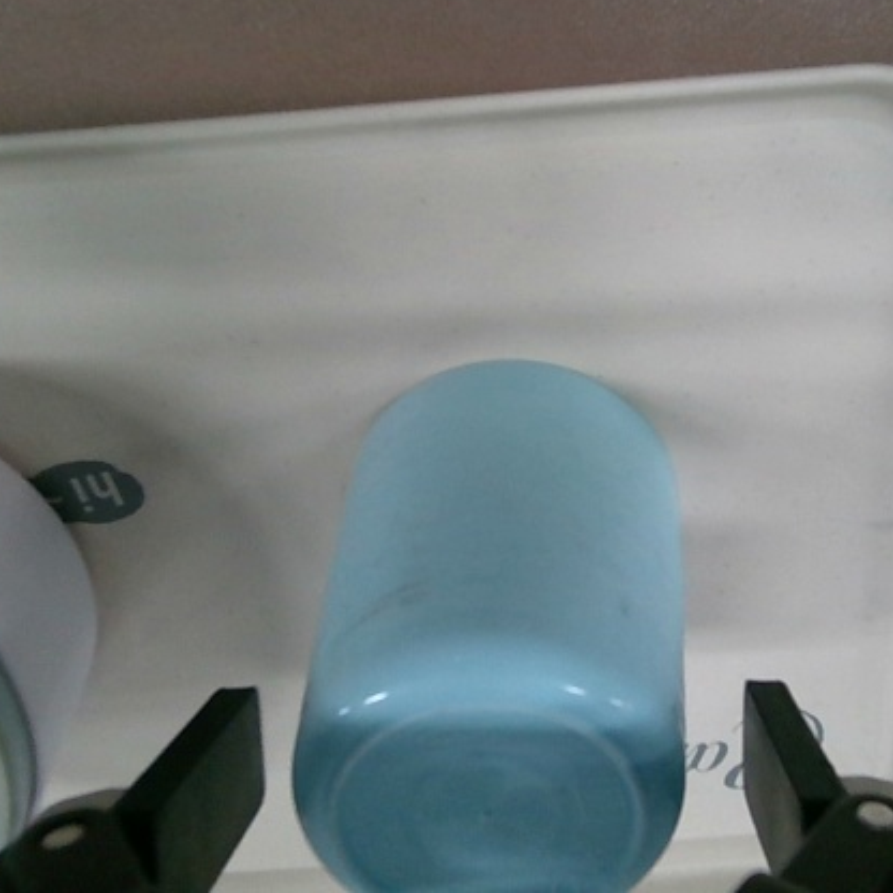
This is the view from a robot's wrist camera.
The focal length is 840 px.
How far above or below the gripper's pointing line is the tray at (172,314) in the wrist camera image? Reply in plain English.
76 mm up.
how far forward along the gripper's pointing direction is the tray relative to the finger tips
Reply in plain English.
Roughly 14 mm.
Left or right: which way must the jaws travel to line up with the tray? Reply in plain English.
Looks like left.
How far is it from the fingertips to the light blue cup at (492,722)? Reply in plain English.
Approximately 61 mm.
